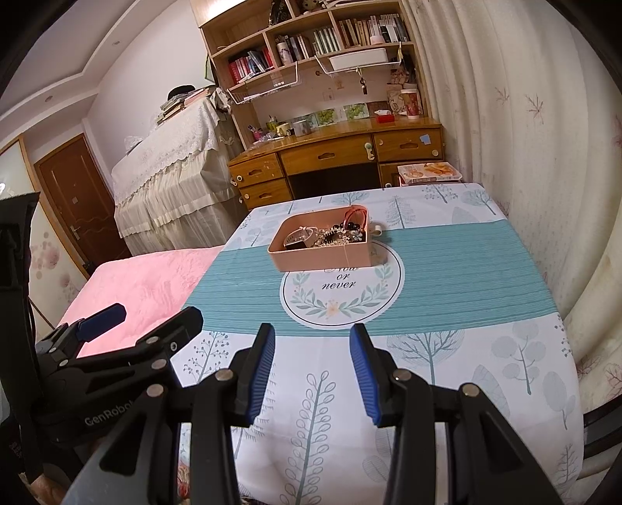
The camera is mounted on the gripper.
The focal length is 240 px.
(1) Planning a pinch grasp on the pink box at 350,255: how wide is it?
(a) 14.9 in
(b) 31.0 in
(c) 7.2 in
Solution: c
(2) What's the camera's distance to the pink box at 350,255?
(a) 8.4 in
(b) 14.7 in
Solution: b
